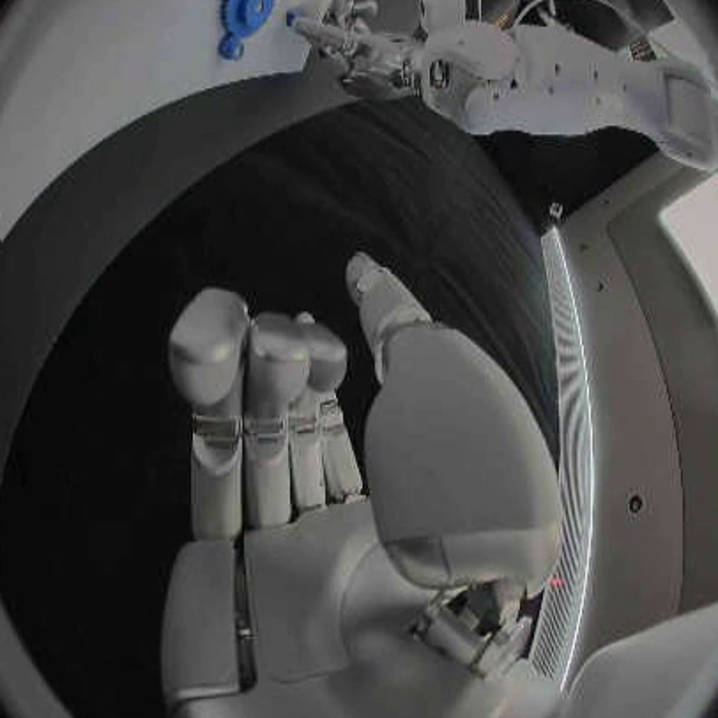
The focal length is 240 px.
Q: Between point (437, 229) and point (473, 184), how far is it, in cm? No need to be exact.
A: around 84 cm
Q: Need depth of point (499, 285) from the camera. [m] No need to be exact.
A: around 1.27 m
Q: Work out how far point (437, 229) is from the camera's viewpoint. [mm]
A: around 1040 mm
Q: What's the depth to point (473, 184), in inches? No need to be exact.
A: around 58 in
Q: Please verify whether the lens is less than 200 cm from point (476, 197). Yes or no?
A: yes
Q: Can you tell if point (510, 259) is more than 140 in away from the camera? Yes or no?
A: no
